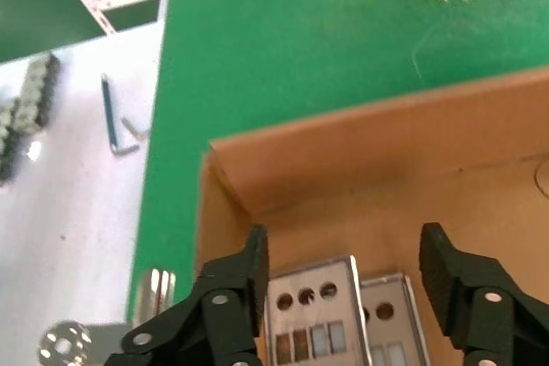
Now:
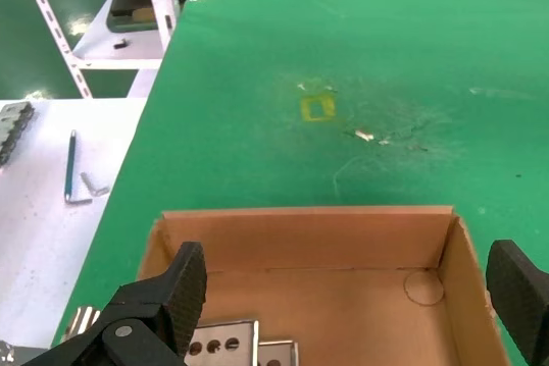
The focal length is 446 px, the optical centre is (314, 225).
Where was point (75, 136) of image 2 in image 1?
[105, 80]
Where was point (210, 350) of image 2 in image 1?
[303, 301]
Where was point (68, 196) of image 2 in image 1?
[114, 146]
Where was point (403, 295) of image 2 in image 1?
[537, 193]
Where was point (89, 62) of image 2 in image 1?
[108, 1]
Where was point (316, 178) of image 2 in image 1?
[389, 63]
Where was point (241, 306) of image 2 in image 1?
[326, 241]
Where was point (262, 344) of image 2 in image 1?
[364, 284]
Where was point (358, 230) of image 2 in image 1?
[467, 118]
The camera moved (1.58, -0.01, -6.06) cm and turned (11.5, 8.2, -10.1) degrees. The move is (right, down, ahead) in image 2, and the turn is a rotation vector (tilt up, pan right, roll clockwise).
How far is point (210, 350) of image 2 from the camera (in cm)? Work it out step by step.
Same point in image 1: (303, 301)
Lens distortion: small
Corrected for the turn = (303, 301) rotated by (-11.5, -8.2, 10.1) degrees = (214, 390)
Disparity in y = 390 − 350 = 40 px
Pixels from centre = 390 − 225 = 165 px
Depth = (focal length × move down − pixels from centre × move ahead) ÷ disparity = (446 × (-0.01) − 165 × (-6.06)) ÷ 40 = (-4.46 − (-999.9)) ÷ 40 = 995.44 ÷ 40 = 24.9 cm
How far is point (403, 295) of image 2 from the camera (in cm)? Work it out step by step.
Same point in image 1: (537, 193)
Lens distortion: small
Corrected for the turn = (537, 193) rotated by (-11.5, -8.2, 10.1) degrees = (459, 314)
Disparity in x = 459 − 403 = 56 px
Pixels from centre = 459 − 314 = 145 px
Depth = (focal length × move right − pixels from centre × move ahead) ÷ disparity = (446 × 1.58 − 145 × (-6.06)) ÷ 56 = (704.68 − (-878.7)) ÷ 56 = 1583.38 ÷ 56 = 28.3 cm
